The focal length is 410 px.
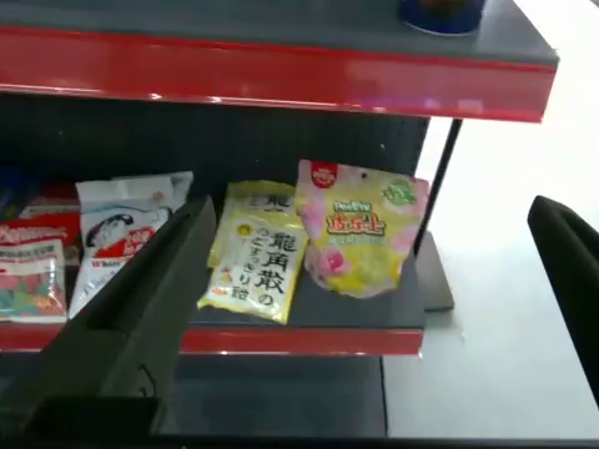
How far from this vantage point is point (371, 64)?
0.277 m

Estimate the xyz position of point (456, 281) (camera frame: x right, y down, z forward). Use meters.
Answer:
(0.503, 0.183, 1.275)

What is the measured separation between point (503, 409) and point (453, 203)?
2.362 feet

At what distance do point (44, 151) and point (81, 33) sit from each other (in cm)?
56.3

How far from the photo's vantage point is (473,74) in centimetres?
27.8

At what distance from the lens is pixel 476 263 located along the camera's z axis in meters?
1.318

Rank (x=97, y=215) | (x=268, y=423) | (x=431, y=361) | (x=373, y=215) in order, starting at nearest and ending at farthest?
1. (x=373, y=215)
2. (x=97, y=215)
3. (x=268, y=423)
4. (x=431, y=361)

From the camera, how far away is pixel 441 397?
1.052m

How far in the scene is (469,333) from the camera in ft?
3.823

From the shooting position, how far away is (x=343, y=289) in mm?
621

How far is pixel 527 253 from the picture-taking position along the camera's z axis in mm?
1353

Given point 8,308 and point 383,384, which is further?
point 383,384

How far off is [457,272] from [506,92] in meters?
1.106

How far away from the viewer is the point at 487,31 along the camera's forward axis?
0.298 meters

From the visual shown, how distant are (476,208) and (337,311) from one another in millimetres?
1055

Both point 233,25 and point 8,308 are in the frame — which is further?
point 8,308

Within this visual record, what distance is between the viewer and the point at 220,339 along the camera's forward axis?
1.983 feet

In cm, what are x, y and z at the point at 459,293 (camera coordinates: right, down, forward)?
(50.3, 21.9, 124.5)

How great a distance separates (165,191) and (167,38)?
446 mm

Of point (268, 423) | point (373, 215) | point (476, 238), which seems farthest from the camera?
point (476, 238)

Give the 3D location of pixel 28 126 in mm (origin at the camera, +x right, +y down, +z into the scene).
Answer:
(-441, -160, 718)

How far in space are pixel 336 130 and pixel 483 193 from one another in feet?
3.421

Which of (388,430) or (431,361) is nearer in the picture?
(388,430)
